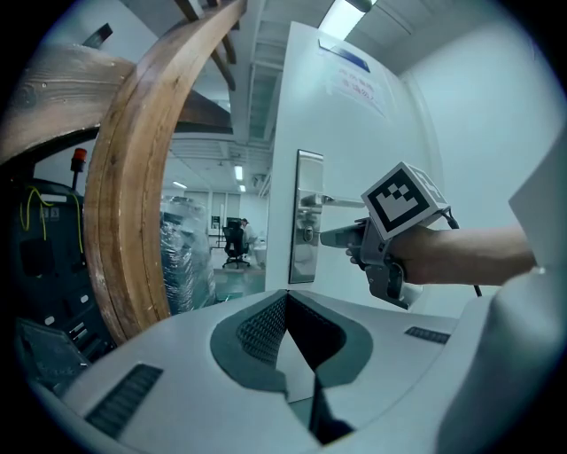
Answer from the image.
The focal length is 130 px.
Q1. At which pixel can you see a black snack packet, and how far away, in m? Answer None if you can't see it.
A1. None

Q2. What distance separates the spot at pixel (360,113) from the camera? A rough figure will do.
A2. 0.34m

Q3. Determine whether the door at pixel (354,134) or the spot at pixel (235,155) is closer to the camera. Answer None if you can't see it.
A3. the door at pixel (354,134)

